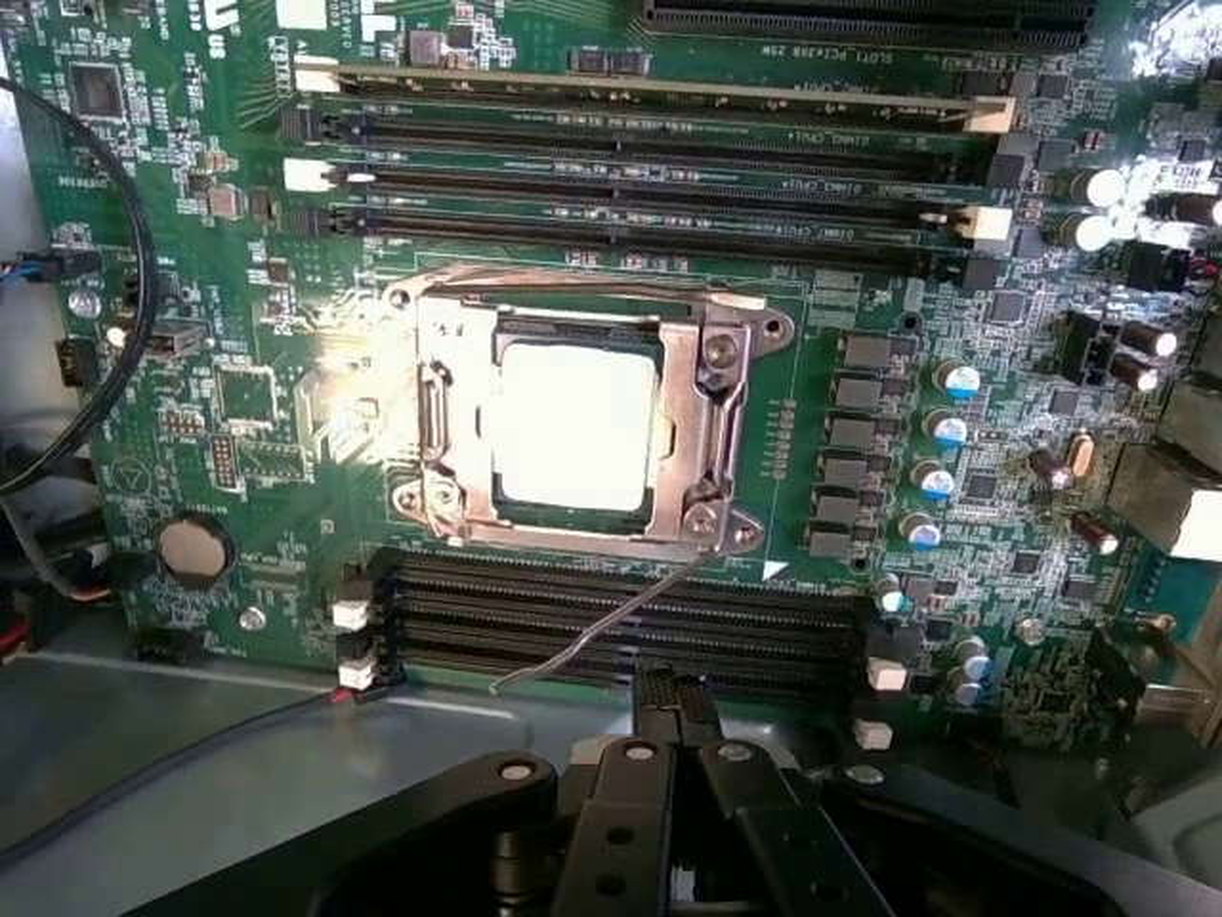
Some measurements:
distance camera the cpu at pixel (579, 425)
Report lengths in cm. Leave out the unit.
19
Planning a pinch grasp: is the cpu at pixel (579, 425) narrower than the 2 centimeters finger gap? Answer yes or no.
no
